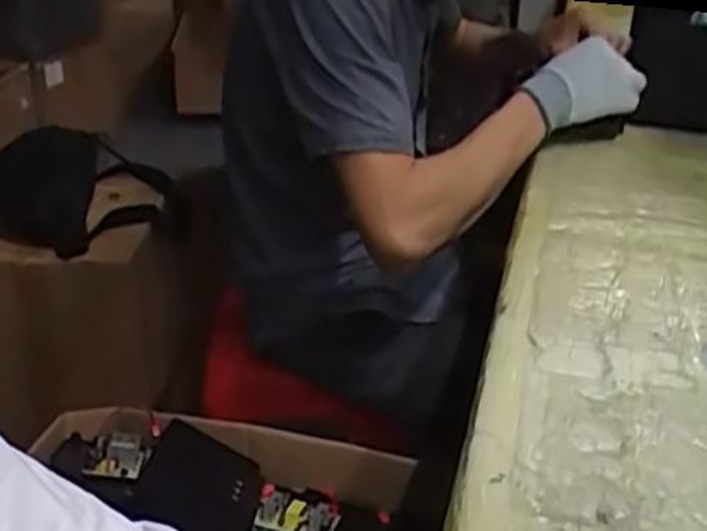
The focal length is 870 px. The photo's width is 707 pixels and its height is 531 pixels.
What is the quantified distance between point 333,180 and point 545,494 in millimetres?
465

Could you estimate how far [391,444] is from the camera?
3.661ft

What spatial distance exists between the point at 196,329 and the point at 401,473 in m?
0.367

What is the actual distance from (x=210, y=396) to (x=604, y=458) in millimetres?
765

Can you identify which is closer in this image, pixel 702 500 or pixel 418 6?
pixel 702 500

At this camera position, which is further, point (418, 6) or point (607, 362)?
point (418, 6)

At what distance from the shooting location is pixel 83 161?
1.229 meters

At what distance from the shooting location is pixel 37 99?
240.3 centimetres

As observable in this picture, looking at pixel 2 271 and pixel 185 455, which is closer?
pixel 185 455

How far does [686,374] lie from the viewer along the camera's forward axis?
64.8 centimetres

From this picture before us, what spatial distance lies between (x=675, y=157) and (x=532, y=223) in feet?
1.112

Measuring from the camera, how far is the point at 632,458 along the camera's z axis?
556mm

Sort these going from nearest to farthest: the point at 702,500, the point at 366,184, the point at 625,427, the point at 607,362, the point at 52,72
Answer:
the point at 702,500
the point at 625,427
the point at 607,362
the point at 366,184
the point at 52,72

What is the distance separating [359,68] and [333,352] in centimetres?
35.1

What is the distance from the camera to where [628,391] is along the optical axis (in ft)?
2.032

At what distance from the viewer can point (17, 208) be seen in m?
1.196

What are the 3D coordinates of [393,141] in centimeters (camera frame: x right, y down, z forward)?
(3.9, -12.1, 84.9)

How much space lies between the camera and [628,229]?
85.7cm

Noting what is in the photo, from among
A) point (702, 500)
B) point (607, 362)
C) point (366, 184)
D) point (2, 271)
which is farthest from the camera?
point (2, 271)

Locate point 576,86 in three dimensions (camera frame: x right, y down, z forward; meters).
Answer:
(0.254, -0.204, 0.985)

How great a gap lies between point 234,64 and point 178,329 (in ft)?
1.382

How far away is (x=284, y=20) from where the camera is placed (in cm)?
89.2

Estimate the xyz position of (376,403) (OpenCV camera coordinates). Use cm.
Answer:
(2.9, 17.9, 112.6)
